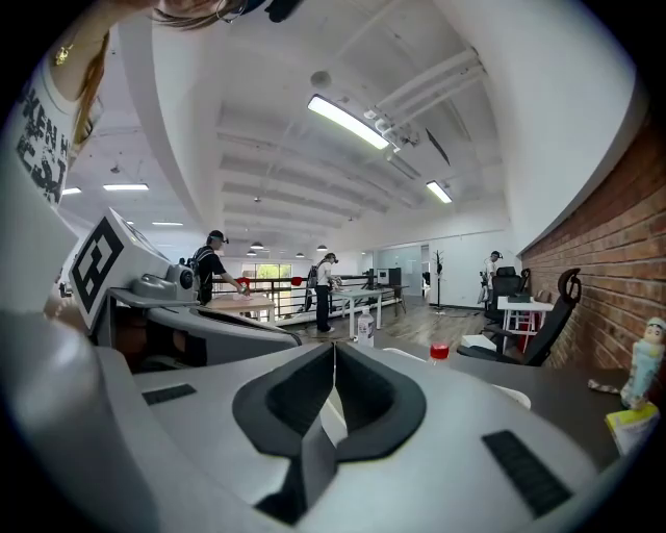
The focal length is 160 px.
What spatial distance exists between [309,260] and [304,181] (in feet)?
10.698

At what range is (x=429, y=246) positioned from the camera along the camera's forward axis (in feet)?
15.088

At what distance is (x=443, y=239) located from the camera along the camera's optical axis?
166.36 inches

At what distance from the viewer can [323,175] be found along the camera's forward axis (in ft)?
12.333

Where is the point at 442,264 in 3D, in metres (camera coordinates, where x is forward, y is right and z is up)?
(4.246, 3.248, -0.003)

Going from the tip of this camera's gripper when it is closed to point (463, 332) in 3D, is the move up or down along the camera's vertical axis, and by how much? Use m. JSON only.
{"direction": "down", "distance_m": 1.165}

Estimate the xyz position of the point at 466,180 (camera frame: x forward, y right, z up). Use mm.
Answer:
(2785, 3063, 1975)

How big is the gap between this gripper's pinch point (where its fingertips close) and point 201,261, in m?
2.298

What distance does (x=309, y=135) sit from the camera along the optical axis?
7.462 feet

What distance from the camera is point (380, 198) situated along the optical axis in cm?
502.7

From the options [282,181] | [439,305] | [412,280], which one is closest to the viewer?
[282,181]

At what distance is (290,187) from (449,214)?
4.858 meters

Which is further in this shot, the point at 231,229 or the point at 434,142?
the point at 231,229

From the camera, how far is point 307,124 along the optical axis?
200.6 centimetres

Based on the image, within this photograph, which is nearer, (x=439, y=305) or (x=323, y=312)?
(x=323, y=312)

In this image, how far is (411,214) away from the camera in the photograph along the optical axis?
16.721ft

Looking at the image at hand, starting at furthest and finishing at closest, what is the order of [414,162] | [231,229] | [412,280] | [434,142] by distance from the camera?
1. [231,229]
2. [412,280]
3. [414,162]
4. [434,142]

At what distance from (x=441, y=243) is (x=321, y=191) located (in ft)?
12.952

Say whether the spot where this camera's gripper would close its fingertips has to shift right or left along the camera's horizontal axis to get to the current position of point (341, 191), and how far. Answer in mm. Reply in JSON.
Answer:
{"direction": "right", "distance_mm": 190}

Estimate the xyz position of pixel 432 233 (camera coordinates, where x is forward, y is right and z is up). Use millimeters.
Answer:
(4512, 3077, 994)

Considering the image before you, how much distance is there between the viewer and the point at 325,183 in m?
4.198

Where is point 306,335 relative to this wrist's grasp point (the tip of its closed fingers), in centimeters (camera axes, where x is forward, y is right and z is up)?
(259.9, -53.2, -124.5)

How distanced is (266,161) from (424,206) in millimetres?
4854

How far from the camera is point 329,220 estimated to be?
6.264m

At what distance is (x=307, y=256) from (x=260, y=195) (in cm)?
300.1

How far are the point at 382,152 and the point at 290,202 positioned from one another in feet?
10.494

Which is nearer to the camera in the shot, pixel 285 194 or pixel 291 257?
pixel 285 194
